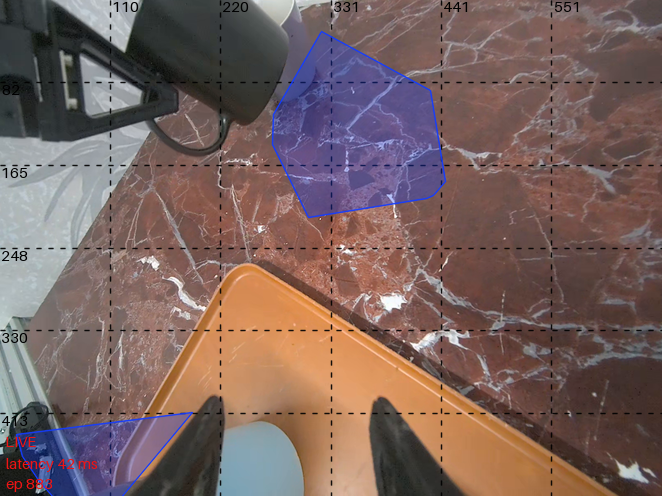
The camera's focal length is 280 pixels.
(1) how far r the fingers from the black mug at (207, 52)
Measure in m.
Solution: 0.209 metres
